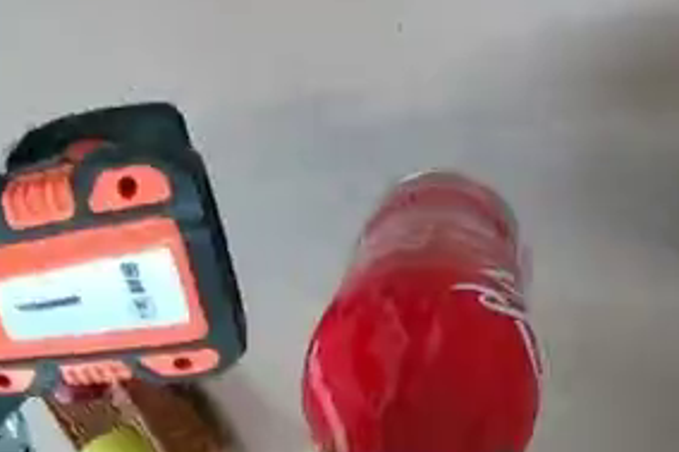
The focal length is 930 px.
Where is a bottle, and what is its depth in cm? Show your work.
Position in the image: (417, 359)
Edge pixels: (312, 438), (530, 444)
Size in pixels = √((530 - 312)² + (444 - 438)²) = 218 px
Actual size ≈ 4.0 cm
Depth = focal length · actual size / size in pixels = 930 · 4.0 / 218 = 17.1 cm
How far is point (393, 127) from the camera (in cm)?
57.7
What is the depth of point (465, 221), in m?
0.226
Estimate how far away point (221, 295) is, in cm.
24.9
